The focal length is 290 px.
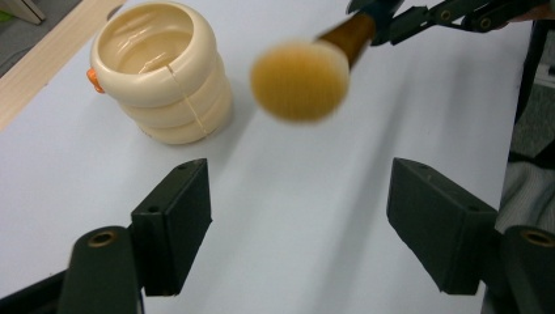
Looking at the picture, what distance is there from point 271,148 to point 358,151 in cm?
8.5

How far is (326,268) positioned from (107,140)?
0.844 ft

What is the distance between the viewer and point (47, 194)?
0.921 feet

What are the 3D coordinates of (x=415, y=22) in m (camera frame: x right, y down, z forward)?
(0.084, -0.082, 0.171)

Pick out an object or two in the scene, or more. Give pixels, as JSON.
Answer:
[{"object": "bristles", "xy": [300, 80]}]

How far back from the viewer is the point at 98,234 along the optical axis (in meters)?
0.066

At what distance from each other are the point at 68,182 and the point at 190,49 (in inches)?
7.61

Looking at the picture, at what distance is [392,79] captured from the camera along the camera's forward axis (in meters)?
0.311

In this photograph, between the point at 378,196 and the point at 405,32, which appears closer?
the point at 405,32

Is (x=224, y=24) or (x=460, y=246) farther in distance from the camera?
(x=224, y=24)

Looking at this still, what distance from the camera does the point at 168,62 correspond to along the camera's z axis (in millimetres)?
284

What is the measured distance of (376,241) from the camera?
243mm

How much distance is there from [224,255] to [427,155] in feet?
0.692

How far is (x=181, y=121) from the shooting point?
0.824 ft

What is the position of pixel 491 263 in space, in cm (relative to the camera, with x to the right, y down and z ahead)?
(5.0, 2.5, 6.6)

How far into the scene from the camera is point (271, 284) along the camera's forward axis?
0.768ft

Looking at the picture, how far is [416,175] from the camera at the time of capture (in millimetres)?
85

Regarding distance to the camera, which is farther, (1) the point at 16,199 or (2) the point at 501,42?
(2) the point at 501,42
